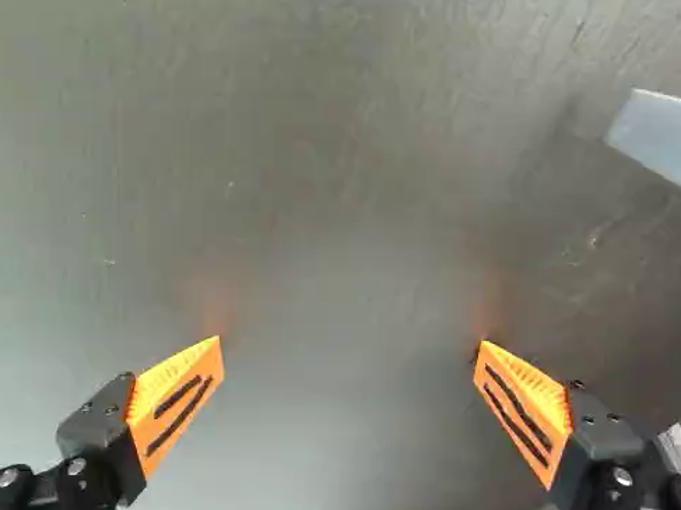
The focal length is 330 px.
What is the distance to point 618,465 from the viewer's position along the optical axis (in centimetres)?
10.2

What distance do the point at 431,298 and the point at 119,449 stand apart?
0.545 ft

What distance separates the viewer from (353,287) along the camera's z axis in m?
0.211

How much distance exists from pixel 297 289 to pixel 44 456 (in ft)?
1.025

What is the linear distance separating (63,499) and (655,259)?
1.075 feet

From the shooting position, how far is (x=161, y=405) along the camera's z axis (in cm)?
12.8

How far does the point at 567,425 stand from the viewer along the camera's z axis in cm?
11.2

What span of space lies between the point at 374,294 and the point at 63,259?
0.181 meters

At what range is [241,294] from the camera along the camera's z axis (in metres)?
0.209

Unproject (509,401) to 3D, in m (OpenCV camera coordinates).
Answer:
(0.074, 0.064, 0.142)

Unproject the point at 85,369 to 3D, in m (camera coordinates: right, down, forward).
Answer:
(-0.192, 0.087, 0.245)

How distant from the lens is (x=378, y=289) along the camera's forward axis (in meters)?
0.209

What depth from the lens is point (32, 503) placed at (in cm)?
9.3

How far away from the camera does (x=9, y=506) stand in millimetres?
86

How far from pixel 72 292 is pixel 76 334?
4.2cm

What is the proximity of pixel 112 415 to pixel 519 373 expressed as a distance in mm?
160

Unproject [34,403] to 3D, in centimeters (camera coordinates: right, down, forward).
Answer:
(-24.5, 11.9, 25.6)

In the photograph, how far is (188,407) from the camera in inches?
5.96
